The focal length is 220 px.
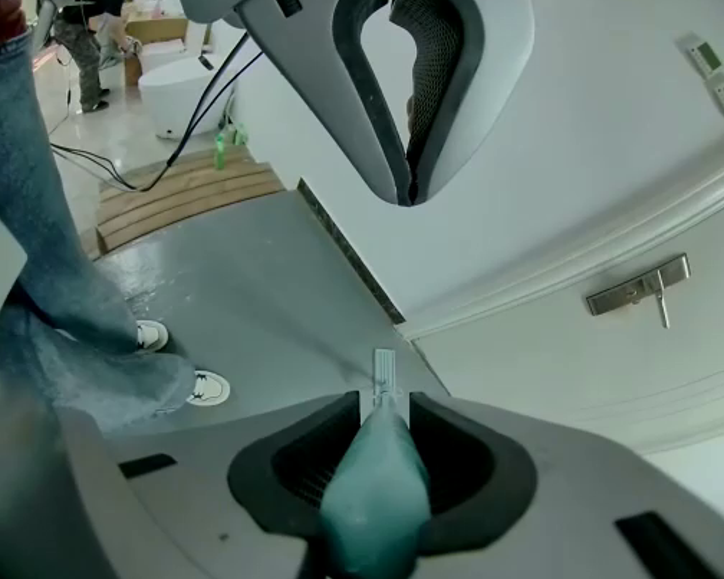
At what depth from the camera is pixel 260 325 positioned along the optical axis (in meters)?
0.900

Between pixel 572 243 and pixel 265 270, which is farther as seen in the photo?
pixel 265 270

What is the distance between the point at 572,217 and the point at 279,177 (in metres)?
1.600

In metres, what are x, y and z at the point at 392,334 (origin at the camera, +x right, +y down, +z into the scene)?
(0.173, 0.254, 1.208)

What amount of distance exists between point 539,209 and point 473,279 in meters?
0.368

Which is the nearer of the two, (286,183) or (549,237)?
(549,237)

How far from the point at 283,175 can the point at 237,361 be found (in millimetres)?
1156

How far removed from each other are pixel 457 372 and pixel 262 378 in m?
0.993

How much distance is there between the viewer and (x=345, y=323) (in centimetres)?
109.1

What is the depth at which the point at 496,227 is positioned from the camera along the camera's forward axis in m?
0.664

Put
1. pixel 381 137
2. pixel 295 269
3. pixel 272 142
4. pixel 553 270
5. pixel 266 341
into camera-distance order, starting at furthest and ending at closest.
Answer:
1. pixel 272 142
2. pixel 295 269
3. pixel 266 341
4. pixel 553 270
5. pixel 381 137

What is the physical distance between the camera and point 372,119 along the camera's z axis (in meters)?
0.071

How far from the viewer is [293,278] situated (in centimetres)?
105.1

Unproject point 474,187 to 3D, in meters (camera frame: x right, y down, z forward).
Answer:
(0.387, -0.356, 0.651)

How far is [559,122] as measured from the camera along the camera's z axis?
0.381m

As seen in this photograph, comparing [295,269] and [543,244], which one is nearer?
[543,244]

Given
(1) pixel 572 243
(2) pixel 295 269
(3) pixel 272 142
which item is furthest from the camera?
(3) pixel 272 142

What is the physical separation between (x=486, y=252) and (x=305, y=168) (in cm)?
106.9

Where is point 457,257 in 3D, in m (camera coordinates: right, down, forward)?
(0.384, -0.127, 0.818)

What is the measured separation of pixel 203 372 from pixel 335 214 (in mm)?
976

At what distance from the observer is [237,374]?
787 mm

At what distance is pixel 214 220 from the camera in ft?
3.165

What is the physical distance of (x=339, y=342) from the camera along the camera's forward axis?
1039 mm
